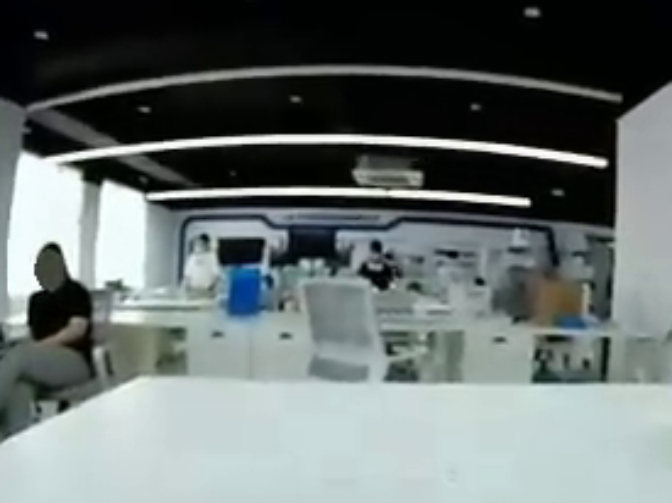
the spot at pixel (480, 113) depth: 434.9 centimetres
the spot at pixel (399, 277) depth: 512.8 centimetres
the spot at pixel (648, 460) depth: 56.1 centimetres
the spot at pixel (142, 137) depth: 513.5 centimetres
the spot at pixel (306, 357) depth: 261.5 centimetres
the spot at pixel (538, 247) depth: 499.5 centimetres
